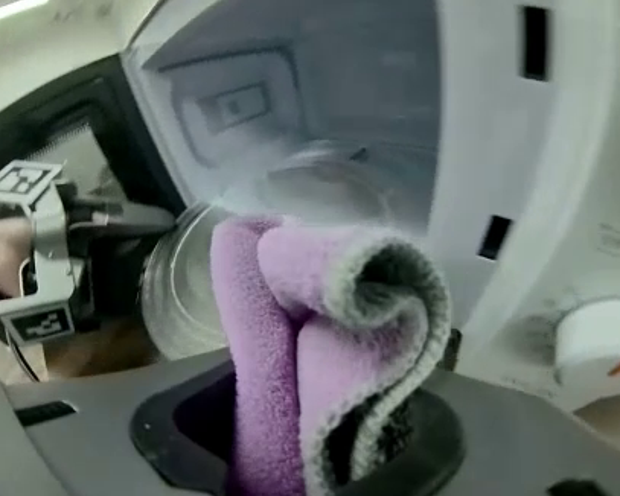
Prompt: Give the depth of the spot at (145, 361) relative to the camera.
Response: Roughly 0.172 metres.

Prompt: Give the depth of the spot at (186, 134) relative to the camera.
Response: Roughly 0.252 metres.

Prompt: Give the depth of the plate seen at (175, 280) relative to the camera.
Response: Roughly 0.209 metres.

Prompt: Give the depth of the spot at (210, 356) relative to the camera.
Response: Roughly 0.083 metres.

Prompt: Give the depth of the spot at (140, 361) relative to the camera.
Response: Roughly 0.172 metres.

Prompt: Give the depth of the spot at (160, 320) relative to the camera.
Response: Roughly 0.188 metres.

